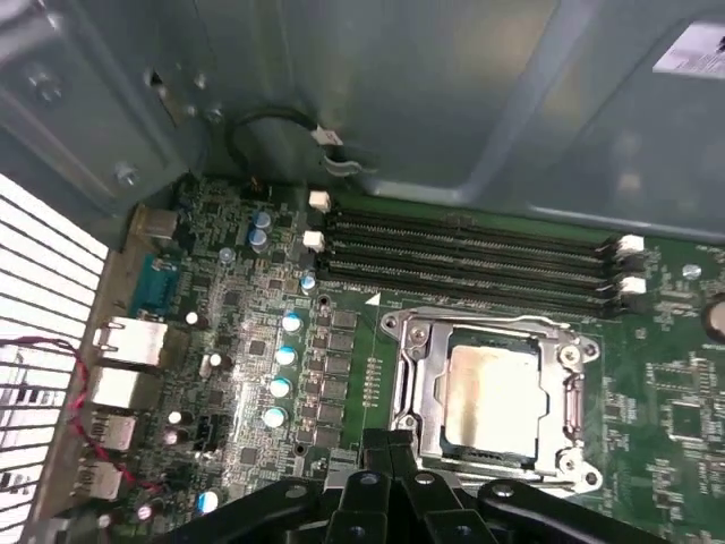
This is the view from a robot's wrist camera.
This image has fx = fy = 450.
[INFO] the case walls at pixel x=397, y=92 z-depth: 15.9 cm
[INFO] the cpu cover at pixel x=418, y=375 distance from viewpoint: 19.8 cm
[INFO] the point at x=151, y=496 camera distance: 18.2 cm
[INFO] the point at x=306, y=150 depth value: 19.6 cm
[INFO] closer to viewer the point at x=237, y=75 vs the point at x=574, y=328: the point at x=237, y=75
